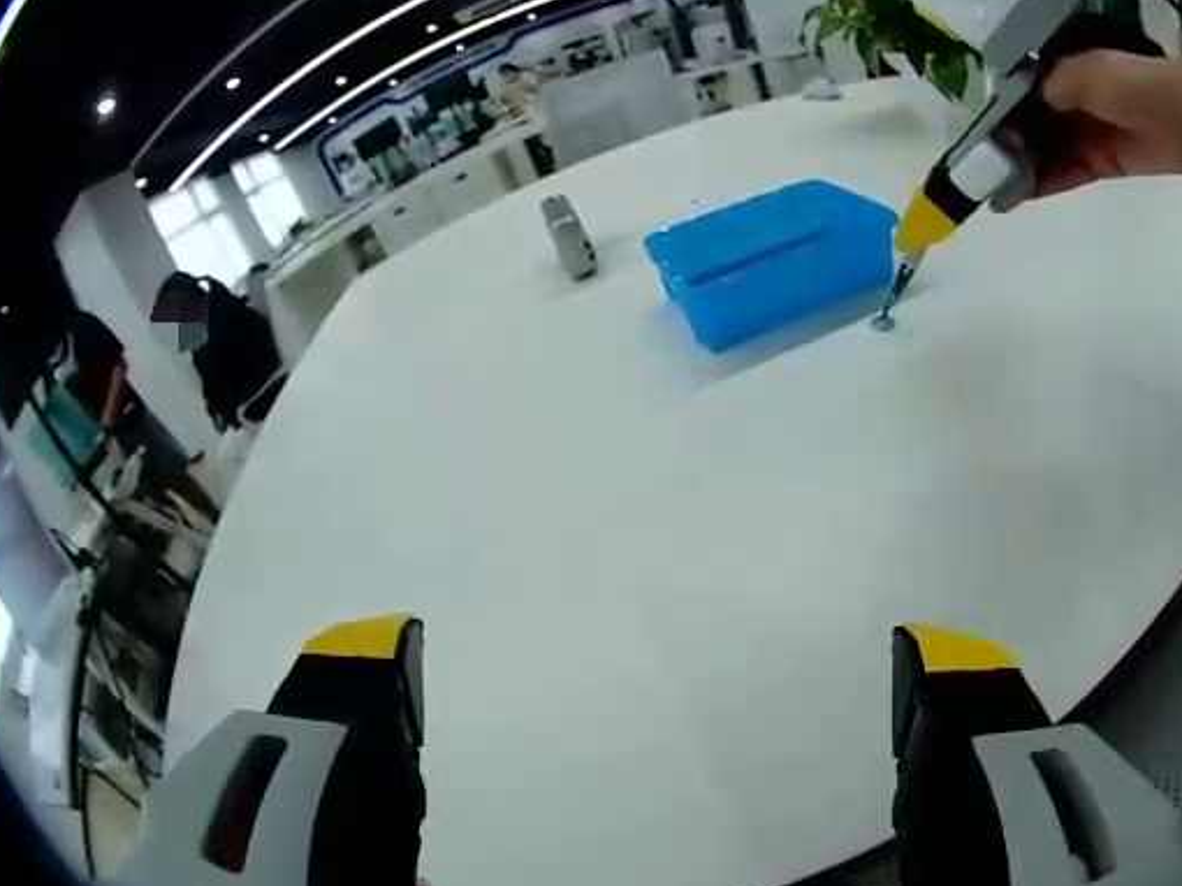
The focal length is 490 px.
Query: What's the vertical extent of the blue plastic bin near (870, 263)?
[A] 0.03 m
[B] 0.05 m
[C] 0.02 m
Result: [B]
